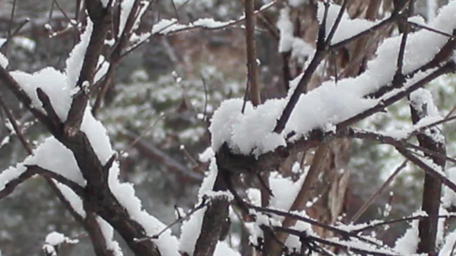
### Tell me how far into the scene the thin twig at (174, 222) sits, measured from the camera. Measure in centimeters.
I'd estimate 123.0 centimeters.

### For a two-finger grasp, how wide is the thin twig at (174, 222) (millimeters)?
I'd estimate 4 millimeters.

